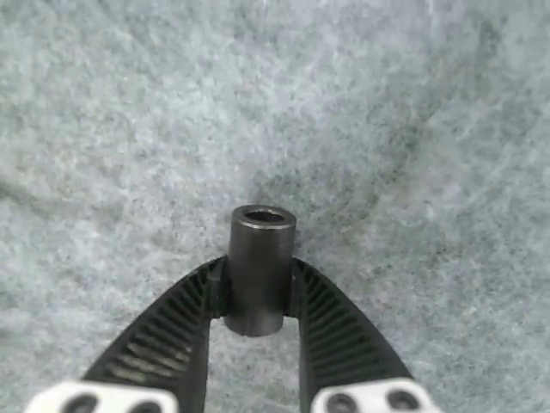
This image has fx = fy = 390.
**Could you estimate how far the spot at pixel 355,285 is from the camera, in centimetres?**
13.2 centimeters

**Guess how far the spot at pixel 105,88 is from the lens. In centimetres, please.**
11.7 centimeters

**how far away is the spot at pixel 516,373 from the camera in this shot
In centimetres, please.**
14.3 centimeters

**How far is the spot at pixel 140,40 from where the picture was taken, in centimetres?**
11.4 centimeters

**I want to know how far the spot at pixel 424,245 is from the camera. In centimetres, please.**
13.0 centimeters

